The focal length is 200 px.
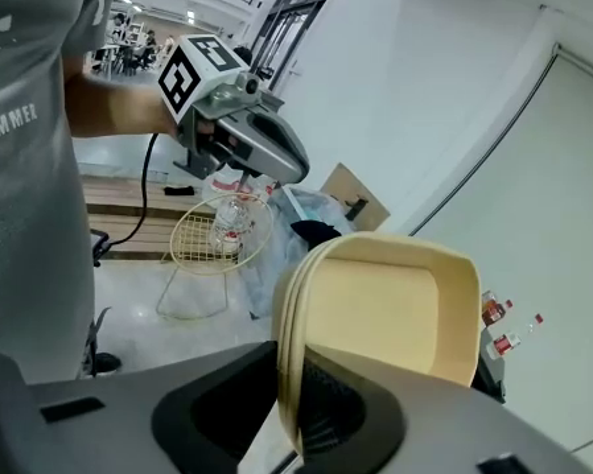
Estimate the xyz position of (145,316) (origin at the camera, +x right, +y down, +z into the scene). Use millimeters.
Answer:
(-873, 451, 933)

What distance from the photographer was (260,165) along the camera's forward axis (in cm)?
19.8

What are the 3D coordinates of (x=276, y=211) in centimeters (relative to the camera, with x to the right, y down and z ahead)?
(-10.9, -14.0, 110.1)

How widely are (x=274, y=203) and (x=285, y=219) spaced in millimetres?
165

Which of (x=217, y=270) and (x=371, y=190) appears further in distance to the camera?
(x=217, y=270)

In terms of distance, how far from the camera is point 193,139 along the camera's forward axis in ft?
0.636

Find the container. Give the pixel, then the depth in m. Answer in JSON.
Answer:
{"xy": [391, 313], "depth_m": 0.150}

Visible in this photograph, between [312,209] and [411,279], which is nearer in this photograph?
[411,279]

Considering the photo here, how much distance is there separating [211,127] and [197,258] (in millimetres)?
1367

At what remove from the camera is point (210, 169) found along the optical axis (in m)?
0.235

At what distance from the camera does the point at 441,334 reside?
0.512 ft

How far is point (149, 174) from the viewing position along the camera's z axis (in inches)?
54.26

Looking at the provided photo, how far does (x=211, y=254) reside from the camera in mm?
1402

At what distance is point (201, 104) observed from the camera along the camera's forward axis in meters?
0.171

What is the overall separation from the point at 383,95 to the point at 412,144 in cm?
44.9

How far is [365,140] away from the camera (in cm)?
127.5

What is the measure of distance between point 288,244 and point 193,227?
869 millimetres

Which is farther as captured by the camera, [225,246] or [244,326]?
[225,246]
